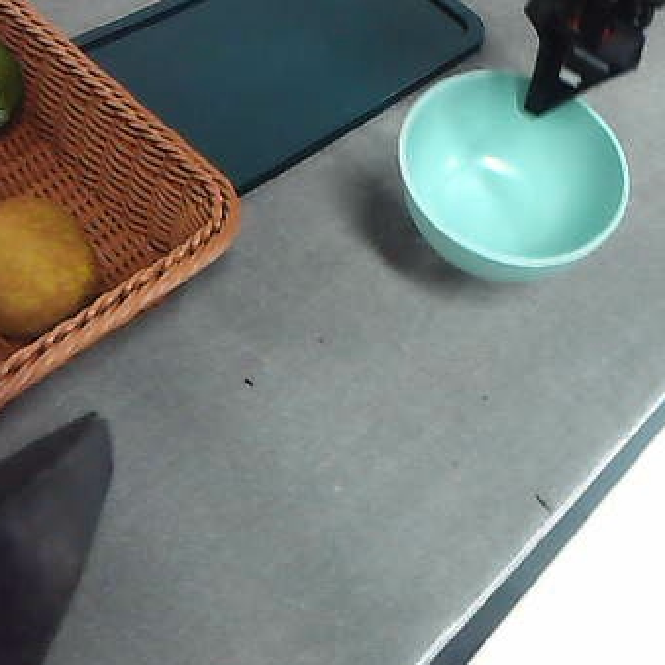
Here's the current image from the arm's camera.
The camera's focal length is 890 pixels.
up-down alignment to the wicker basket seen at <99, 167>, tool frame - 75 millimetres down
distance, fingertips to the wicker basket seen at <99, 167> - 418 millimetres
